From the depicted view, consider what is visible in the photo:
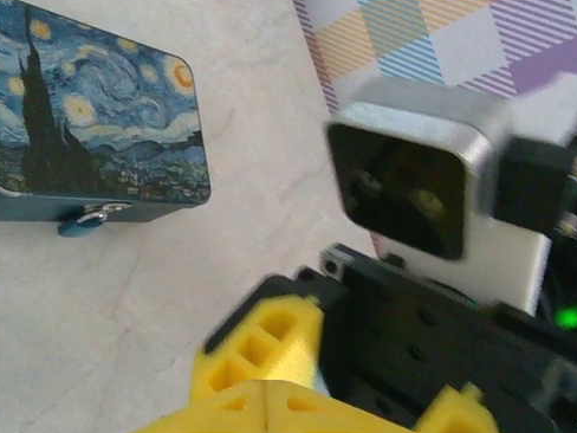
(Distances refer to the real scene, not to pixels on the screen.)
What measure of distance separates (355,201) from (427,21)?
677 mm

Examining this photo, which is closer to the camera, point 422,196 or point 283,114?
point 422,196

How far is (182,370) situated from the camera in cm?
40.8

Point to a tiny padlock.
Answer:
[80, 223]

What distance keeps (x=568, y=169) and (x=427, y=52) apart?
68.8cm

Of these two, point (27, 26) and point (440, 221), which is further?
point (27, 26)

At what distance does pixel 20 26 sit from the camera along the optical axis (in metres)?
0.281

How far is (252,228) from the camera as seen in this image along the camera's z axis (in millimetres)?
532

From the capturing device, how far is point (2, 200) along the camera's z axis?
0.855ft

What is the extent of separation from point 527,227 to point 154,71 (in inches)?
12.53

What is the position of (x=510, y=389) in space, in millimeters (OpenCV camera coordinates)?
(56, 44, 118)

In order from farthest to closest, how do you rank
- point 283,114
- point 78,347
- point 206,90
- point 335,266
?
point 283,114
point 206,90
point 78,347
point 335,266

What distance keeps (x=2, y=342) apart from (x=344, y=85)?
667 millimetres

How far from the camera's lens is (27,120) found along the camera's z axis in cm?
27.1

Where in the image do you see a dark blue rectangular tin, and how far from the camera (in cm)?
(80, 110), 30.2 cm

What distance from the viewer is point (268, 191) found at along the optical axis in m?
0.575

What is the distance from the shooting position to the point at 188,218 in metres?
0.457

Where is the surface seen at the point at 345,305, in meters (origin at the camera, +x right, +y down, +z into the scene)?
(0.019, 0.030, 0.158)

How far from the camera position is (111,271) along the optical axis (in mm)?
375
